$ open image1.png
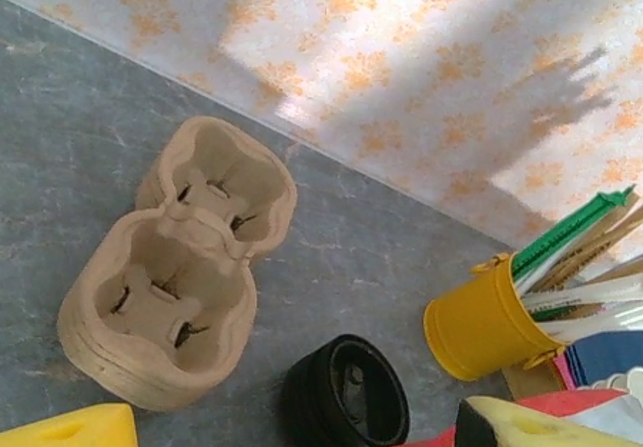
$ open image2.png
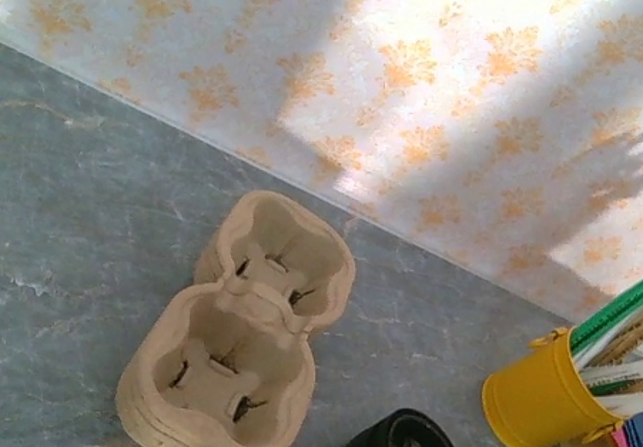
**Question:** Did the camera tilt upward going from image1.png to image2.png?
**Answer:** yes

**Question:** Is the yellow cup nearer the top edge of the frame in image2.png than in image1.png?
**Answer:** no

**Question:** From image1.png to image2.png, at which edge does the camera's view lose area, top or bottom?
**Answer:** bottom

